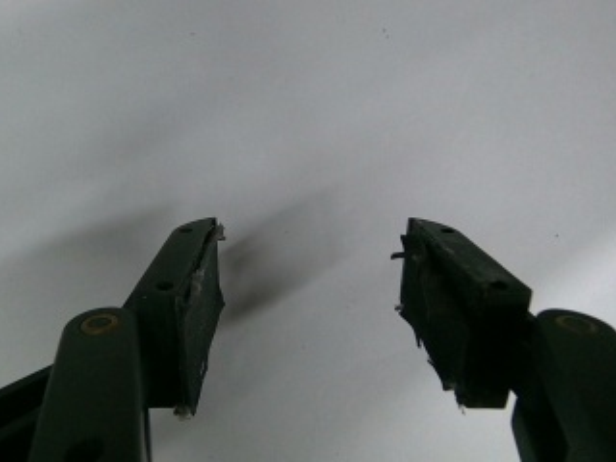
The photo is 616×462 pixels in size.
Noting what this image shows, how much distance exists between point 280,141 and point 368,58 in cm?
4.4

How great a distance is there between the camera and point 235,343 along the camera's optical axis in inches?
5.14

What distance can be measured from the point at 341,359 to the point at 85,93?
0.379 feet

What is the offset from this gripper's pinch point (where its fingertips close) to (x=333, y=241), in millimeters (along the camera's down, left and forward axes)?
(-4, -7, 28)

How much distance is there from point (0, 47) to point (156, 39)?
4.2 cm

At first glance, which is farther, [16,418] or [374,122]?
[374,122]

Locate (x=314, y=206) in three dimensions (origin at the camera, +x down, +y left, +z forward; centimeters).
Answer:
(-0.8, -0.2, 14.0)

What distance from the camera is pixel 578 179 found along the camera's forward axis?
17.6 cm

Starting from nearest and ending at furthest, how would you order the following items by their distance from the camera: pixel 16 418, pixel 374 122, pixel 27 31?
pixel 16 418, pixel 27 31, pixel 374 122

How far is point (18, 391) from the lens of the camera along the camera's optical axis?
0.061 m

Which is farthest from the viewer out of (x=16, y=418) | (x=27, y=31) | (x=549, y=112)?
(x=549, y=112)

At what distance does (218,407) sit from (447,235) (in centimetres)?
8.7

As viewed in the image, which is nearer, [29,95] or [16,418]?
[16,418]

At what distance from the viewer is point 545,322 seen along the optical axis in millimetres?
72

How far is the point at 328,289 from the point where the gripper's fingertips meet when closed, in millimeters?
30

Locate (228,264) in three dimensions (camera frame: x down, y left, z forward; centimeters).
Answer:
(1.1, 2.5, 13.0)

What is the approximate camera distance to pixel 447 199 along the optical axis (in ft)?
0.512

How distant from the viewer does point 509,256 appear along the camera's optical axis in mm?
164

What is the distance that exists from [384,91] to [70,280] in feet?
0.388

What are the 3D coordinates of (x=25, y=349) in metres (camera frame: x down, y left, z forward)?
(0.033, 0.079, 0.111)

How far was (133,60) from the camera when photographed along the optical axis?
0.121m

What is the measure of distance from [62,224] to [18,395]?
0.213 feet

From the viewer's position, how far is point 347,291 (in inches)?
5.63

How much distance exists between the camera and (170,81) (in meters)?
0.125

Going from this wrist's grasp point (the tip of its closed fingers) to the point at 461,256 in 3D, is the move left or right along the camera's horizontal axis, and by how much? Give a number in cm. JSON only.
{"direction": "right", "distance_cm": 2.9}

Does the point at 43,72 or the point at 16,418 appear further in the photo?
the point at 43,72

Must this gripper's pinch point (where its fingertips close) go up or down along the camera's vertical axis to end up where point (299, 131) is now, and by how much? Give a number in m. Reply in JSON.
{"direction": "up", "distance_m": 0.040}
